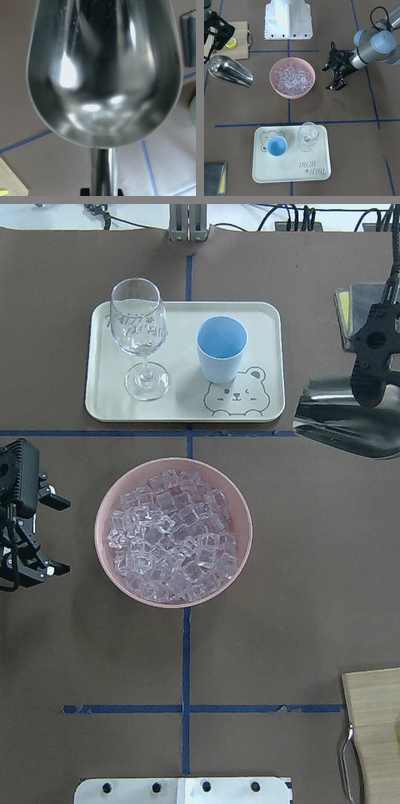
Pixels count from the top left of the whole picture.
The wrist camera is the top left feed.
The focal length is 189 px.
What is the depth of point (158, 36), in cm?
15.1
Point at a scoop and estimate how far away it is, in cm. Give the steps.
Location: (103, 69)
Edge pixels: (30, 97), (178, 97)
Apparent size = 178 - 30 = 148 px
Physical size ~ 11.1 cm
Distance = focal length * physical size / apparent size = 189 * 11.1 / 148 = 14.2 cm
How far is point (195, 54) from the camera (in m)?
0.433
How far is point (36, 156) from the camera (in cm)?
45.5
